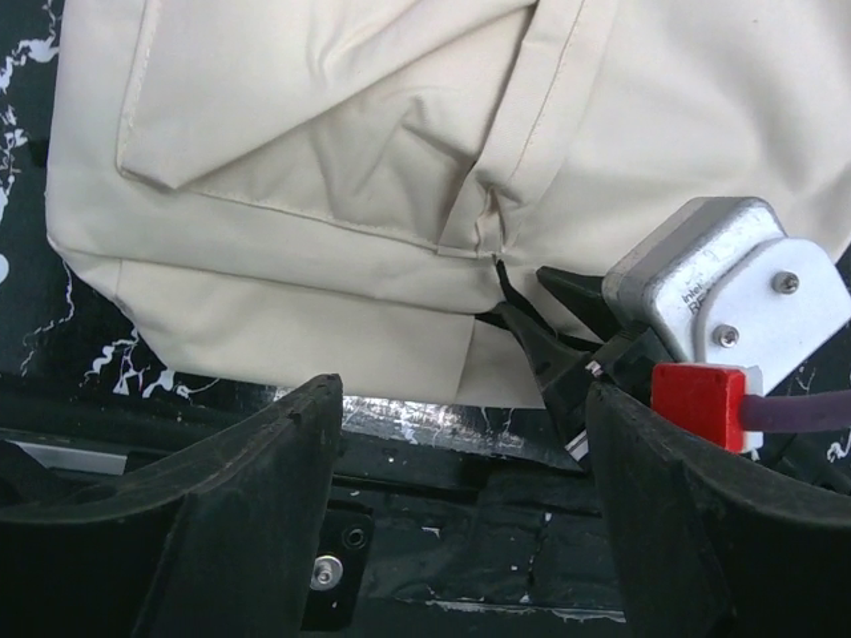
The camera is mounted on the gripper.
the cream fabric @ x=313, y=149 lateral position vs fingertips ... 6.4 centimetres to the left.
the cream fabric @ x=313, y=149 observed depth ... 24.1 centimetres.
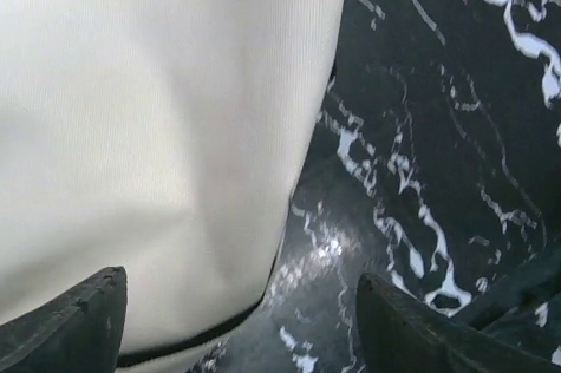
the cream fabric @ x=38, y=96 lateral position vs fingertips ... 7.1 centimetres to the left.
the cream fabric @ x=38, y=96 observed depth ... 17.7 centimetres.
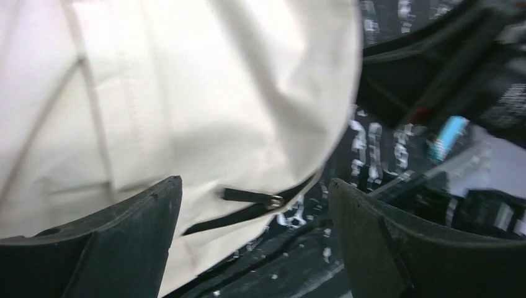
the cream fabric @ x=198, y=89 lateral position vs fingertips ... 4.2 centimetres to the left.
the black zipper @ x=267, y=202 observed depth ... 25.6 centimetres.
